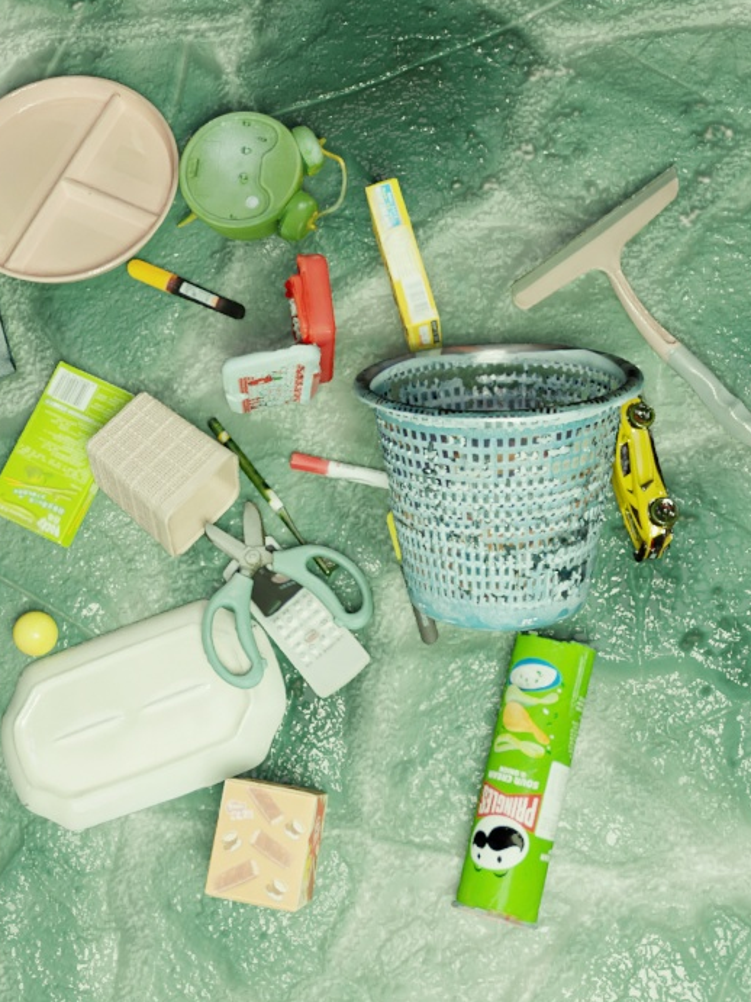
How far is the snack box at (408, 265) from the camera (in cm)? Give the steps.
Edge pixels: (378, 181), (428, 348)
True size parallel to the image plane ≈ 15.8 cm
Size in the image = √((428 − 378)² + (348 − 181)²) = 174 px
Focal length ≈ 1330 px
Depth = focal length × true size ÷ size in the image = 1330 × 15.8 ÷ 174 = 120.8 cm
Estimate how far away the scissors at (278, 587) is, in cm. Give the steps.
Edge pixels: (210, 522), (350, 681)
True size parallel to the image plane ≈ 18.6 cm
Size in the image = √((350 − 210)² + (681 − 522)²) = 212 px
Depth = focal length × true size ÷ size in the image = 1330 × 18.6 ÷ 212 = 116.7 cm
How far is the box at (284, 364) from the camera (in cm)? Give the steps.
Edge pixels: (327, 263), (230, 408)
True size parallel to the image plane ≈ 14.9 cm
Size in the image = √((327 − 230)² + (408 − 263)²) = 174 px
Depth = focal length × true size ÷ size in the image = 1330 × 14.9 ÷ 174 = 113.9 cm
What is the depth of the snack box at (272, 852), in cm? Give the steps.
Edge pixels: (275, 783), (254, 905)
True size parallel to the image plane ≈ 10.3 cm
Size in the image = √((275 − 254)² + (905 − 783)²) = 124 px
Depth = focal length × true size ÷ size in the image = 1330 × 10.3 ÷ 124 = 110.5 cm
